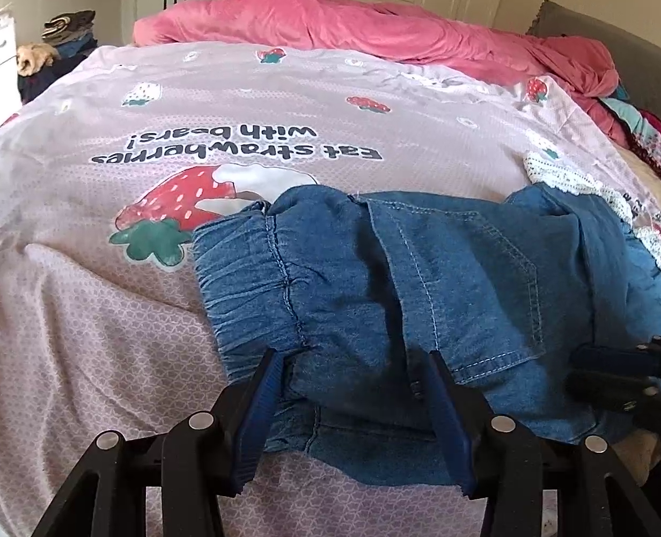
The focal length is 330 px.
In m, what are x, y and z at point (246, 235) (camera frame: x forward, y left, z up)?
(0.140, 0.037, 0.015)

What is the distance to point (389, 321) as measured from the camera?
130 millimetres

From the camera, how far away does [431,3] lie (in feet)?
6.602

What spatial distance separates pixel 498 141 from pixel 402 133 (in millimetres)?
164

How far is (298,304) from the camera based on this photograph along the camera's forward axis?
12.9 cm

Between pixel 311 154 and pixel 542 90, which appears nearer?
pixel 311 154

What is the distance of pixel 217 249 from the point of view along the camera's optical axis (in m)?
0.140

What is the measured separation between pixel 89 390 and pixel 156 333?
0.045 m

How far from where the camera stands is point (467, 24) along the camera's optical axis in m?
0.759

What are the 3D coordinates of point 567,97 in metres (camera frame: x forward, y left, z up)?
(0.509, -0.505, 0.381)

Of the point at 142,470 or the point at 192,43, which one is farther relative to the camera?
the point at 192,43

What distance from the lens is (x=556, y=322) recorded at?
16.0 centimetres

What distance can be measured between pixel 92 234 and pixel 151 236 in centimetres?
4.8

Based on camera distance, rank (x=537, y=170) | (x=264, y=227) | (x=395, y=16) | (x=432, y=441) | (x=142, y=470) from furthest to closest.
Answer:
(x=395, y=16), (x=537, y=170), (x=264, y=227), (x=432, y=441), (x=142, y=470)

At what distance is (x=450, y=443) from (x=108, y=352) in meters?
0.145

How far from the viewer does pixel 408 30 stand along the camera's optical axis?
682mm

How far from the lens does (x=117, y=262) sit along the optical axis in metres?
0.160

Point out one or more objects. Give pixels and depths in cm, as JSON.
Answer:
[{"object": "gathered waistband", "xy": [244, 281], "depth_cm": 13.2}, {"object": "bed", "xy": [82, 314], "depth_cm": 13.3}, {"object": "back pocket", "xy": [469, 281], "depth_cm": 15.1}]
